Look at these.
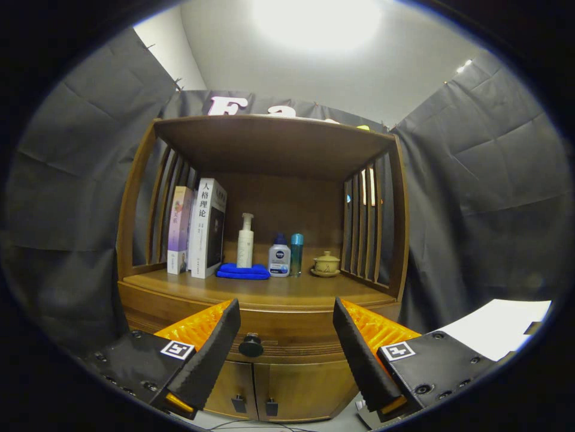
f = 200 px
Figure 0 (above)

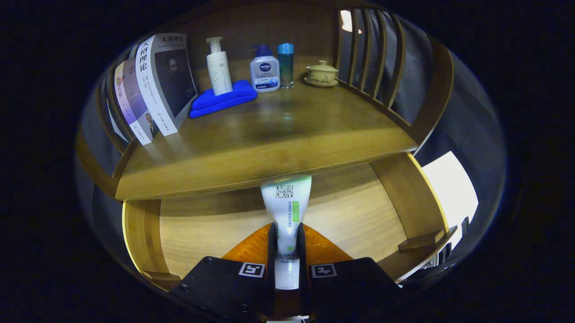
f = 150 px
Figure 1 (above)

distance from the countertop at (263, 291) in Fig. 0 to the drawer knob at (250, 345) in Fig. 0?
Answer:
15.1cm
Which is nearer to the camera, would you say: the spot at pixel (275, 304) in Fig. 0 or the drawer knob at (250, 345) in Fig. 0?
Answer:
the drawer knob at (250, 345) in Fig. 0
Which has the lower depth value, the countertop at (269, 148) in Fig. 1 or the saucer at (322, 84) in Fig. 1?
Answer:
the countertop
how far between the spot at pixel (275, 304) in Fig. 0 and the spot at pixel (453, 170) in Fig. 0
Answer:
124.3cm
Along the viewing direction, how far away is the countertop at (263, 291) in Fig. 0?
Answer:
36.5cm
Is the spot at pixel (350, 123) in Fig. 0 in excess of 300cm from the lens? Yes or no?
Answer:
no
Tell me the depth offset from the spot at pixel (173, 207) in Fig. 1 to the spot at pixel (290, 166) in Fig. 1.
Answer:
-6.7cm
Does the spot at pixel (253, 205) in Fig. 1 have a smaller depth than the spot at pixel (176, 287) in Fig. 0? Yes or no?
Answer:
yes
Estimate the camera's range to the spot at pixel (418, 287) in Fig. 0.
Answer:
86.2cm
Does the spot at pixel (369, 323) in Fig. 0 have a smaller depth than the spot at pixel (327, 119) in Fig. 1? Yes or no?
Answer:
yes
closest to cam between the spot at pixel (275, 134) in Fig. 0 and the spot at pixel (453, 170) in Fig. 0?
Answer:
the spot at pixel (275, 134) in Fig. 0
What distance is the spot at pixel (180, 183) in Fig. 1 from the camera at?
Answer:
13.2cm
